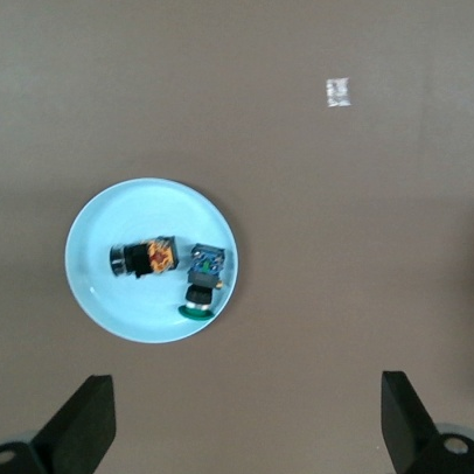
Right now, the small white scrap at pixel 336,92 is 0.382 meters from the gripper tips.
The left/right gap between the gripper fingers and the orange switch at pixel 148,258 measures 0.128 meters to the left.
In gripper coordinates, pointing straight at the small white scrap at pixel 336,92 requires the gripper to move up.
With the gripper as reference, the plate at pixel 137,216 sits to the left.
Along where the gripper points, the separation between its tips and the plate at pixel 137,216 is 0.340 meters.
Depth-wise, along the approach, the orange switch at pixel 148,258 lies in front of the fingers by 0.315 meters.
